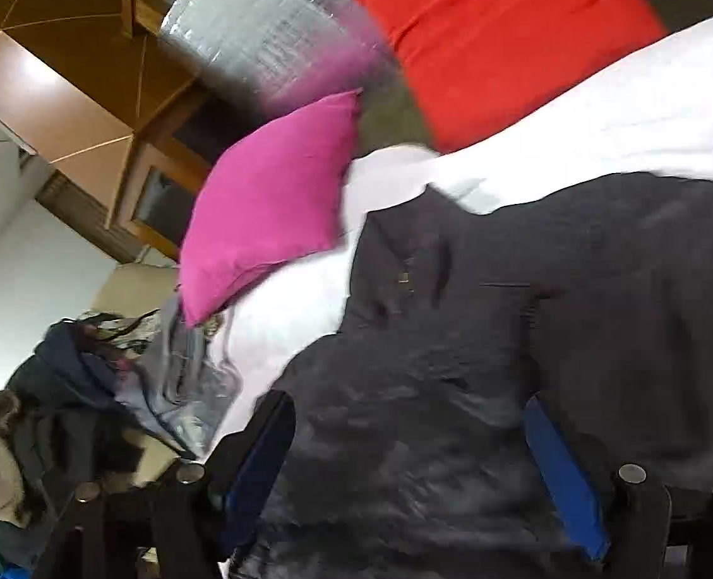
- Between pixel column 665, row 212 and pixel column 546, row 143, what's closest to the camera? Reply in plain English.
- pixel column 665, row 212
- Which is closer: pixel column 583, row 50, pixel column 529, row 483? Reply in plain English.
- Pixel column 529, row 483 is the nearer one.
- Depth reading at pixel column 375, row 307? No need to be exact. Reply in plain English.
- 16 inches, roughly.
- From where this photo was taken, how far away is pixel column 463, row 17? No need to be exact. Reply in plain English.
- 18 inches from the camera.
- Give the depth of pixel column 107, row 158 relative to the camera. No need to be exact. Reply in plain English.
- 32 inches from the camera.
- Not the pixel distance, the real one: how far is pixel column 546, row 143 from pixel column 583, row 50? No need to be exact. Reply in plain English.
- 7 inches or so.
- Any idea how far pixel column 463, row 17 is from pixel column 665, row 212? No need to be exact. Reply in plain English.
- About 17 inches.
